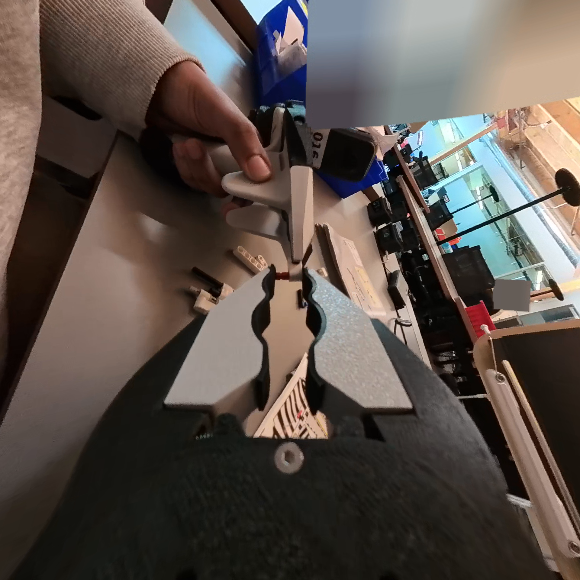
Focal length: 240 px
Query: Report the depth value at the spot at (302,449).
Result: 5cm
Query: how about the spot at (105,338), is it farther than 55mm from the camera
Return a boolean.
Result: True
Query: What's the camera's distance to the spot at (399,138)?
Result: 273cm
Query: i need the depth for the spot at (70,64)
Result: 15cm
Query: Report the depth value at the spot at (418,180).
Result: 292cm
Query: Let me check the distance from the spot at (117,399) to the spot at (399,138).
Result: 342cm
